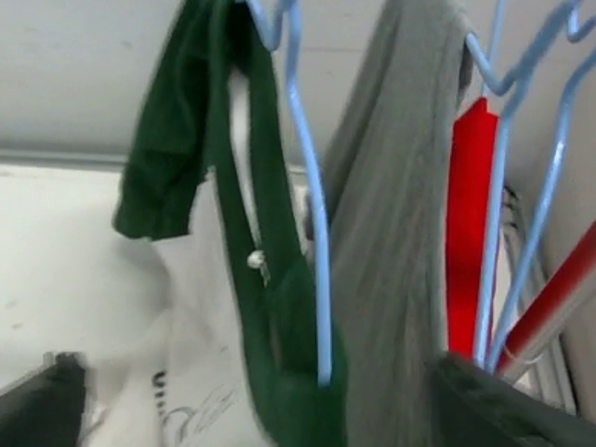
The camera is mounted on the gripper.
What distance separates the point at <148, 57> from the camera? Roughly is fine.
65 cm

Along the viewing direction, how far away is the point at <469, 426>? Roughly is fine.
12 cm

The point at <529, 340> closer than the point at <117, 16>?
yep

